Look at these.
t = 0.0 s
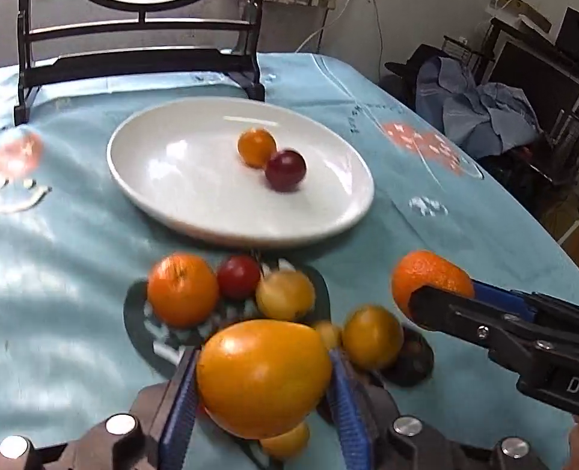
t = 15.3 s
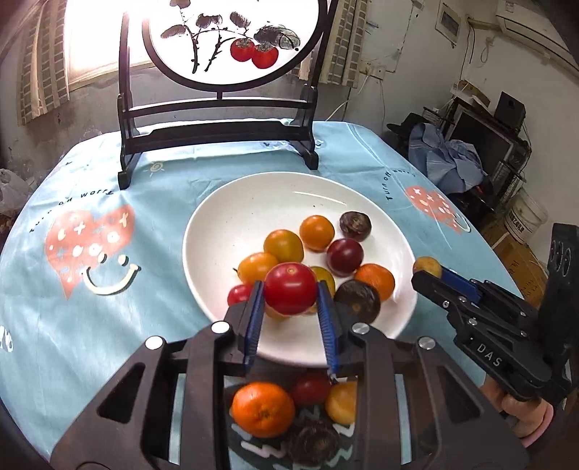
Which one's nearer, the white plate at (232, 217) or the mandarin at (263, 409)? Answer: Of the mandarin at (263, 409) and the white plate at (232, 217), the one nearer the lens is the mandarin.
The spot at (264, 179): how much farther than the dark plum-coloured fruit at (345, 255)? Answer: From the viewpoint, the spot at (264, 179) is farther than the dark plum-coloured fruit at (345, 255) by approximately 8.3 cm.
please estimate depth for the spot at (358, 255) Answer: The z-distance from the camera to the spot at (358, 255) is 21.9 cm.
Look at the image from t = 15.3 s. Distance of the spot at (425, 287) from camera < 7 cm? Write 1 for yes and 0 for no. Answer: 0
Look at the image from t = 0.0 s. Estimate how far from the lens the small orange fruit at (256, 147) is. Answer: The small orange fruit at (256, 147) appears at a camera distance of 35.7 cm.
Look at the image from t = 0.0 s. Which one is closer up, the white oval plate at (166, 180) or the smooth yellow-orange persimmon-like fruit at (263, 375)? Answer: In the depth comparison of the white oval plate at (166, 180) and the smooth yellow-orange persimmon-like fruit at (263, 375), the closer one is the smooth yellow-orange persimmon-like fruit.
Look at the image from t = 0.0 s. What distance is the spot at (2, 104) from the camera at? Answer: In camera coordinates, the spot at (2, 104) has a depth of 39.7 cm.
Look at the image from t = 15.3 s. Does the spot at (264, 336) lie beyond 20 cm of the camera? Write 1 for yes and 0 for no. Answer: 0
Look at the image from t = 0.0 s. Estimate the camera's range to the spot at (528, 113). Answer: From where the picture was taken, the spot at (528, 113) is about 113.4 cm away.
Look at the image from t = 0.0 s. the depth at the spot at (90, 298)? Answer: The range from the camera to the spot at (90, 298) is 22.2 cm.
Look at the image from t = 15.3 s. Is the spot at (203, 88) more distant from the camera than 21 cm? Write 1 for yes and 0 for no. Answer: 1
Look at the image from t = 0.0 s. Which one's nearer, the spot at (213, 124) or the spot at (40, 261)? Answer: Looking at the spot at (213, 124) and the spot at (40, 261), what sits nearer the lens is the spot at (40, 261).
